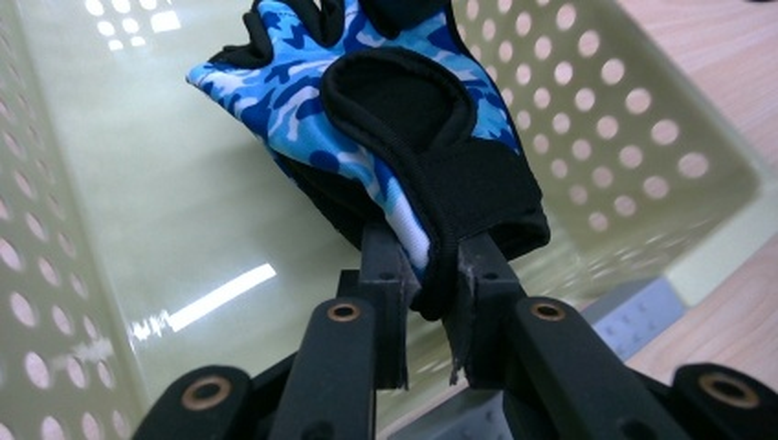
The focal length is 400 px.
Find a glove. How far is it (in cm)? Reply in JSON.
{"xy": [261, 77], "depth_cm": 9.8}
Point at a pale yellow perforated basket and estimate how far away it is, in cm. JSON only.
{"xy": [173, 261], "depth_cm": 15.5}
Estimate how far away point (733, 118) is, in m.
0.260
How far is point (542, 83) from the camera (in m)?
0.186
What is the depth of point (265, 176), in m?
0.177
